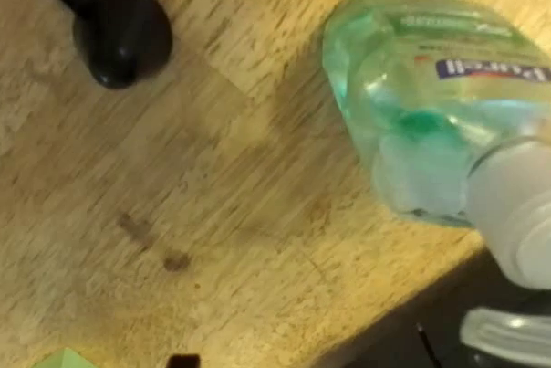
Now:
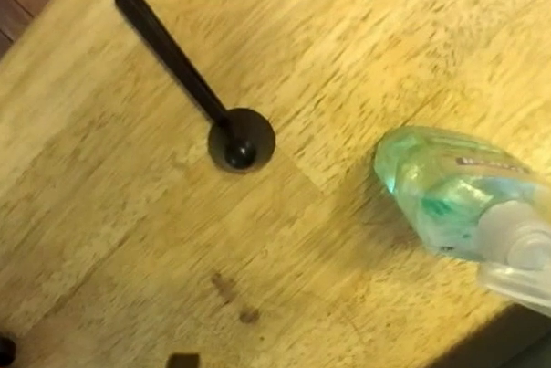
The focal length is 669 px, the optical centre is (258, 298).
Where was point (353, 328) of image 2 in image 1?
[312, 265]
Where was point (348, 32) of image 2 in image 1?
out of view
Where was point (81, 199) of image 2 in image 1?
out of view
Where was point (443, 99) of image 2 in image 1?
out of view
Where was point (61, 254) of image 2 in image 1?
out of view
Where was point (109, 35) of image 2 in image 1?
out of view
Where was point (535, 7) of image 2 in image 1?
out of view
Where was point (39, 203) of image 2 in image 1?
out of view
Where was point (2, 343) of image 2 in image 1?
out of view
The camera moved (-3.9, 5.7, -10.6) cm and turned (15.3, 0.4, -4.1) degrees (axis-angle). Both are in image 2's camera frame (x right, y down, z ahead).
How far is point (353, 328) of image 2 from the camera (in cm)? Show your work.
In image 1: (312, 265)
Lens distortion: small
Corrected for the turn = (312, 265) rotated by (-15.3, -0.4, 4.1) degrees = (304, 450)
Parallax in y = 450 - 328 = 122 px
Pixels from centre = 450 - 298 = 152 px
Depth = (focal length · move down - pixels from centre · move ahead) / parallax = (669 · 5.7 - 152 · (-10.6)) / 122 = (3813.3 - (-1611.2)) / 122 = 5424.5 / 122 = 44.5 cm
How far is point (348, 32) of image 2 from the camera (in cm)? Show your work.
In image 1: out of view, so can't triangulate
Depth ≈ 35.8 cm
